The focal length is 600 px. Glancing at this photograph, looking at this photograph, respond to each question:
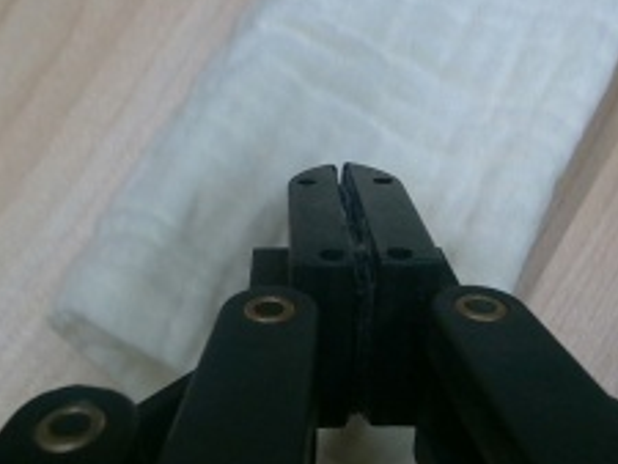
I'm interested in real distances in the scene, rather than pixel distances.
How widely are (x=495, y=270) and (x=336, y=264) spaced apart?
0.170 feet

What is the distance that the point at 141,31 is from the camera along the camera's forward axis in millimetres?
138

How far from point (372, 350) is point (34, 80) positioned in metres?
0.102

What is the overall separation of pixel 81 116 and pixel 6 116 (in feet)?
0.055

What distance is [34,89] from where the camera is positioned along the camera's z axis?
0.133 m

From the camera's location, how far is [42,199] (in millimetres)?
125

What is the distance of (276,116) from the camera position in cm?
13.1

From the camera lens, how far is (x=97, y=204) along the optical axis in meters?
0.125

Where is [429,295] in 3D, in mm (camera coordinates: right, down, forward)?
(16, 9, 82)

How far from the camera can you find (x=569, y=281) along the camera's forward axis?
0.122 meters

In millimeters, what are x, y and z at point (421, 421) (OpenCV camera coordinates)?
(15, 26, 82)

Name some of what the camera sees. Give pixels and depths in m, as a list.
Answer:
- cloth (429,72): 0.134 m

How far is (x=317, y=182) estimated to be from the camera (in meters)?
0.107

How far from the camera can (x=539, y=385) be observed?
6.2 centimetres

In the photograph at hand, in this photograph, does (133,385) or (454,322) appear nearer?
(454,322)

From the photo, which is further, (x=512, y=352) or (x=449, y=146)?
(x=449, y=146)

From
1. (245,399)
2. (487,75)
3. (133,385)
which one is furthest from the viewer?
(487,75)

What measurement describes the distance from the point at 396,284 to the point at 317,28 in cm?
7.7
